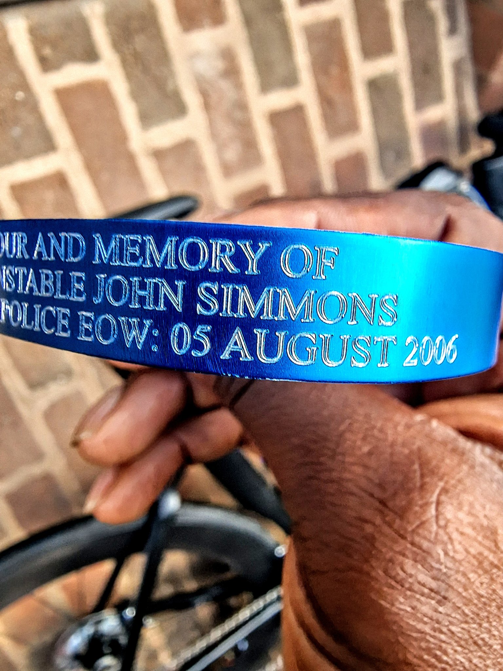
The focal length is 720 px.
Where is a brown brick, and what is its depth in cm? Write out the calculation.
Pixel: (103, 145)
Edges: (78, 85), (129, 208)
Apparent span = √((129 - 78)² + (208 - 85)²) = 133 px
Physical span ≈ 19.0 cm
Distance = focal length · physical span / apparent span = 720 · 19.0 / 133 = 102.9 cm
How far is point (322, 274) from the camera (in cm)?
56.0
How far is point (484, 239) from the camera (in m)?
0.76
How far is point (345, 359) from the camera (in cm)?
57.2
